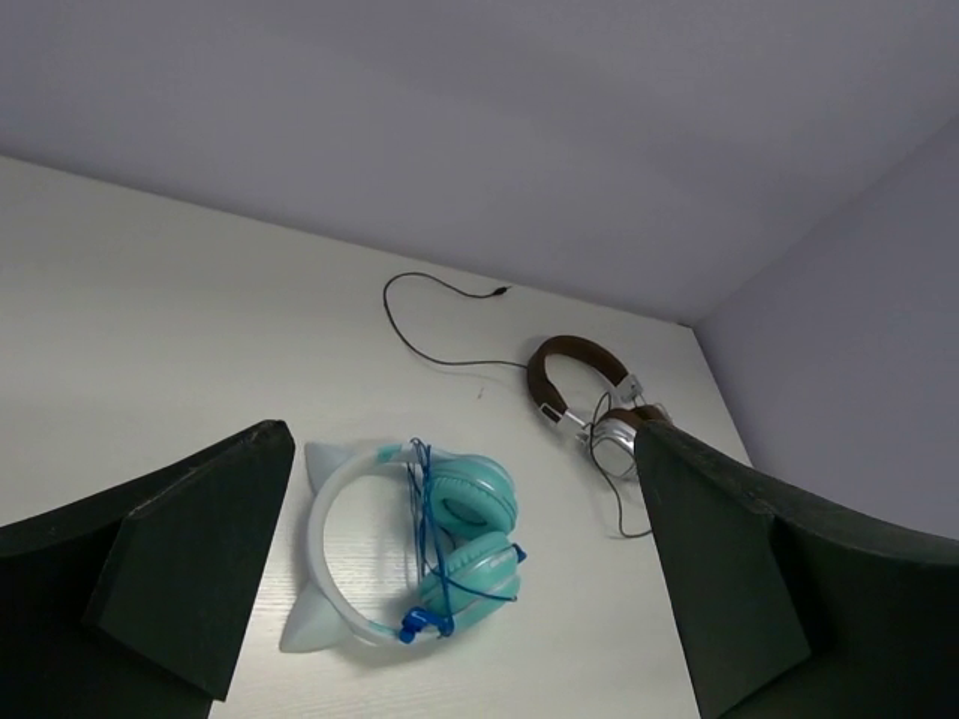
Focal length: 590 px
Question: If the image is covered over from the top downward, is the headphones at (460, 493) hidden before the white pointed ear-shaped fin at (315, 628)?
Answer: Yes

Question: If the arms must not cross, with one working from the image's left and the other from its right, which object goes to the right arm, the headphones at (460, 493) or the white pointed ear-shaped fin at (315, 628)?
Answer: The headphones

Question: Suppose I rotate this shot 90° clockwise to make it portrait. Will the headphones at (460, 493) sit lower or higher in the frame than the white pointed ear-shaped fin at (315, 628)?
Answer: Lower

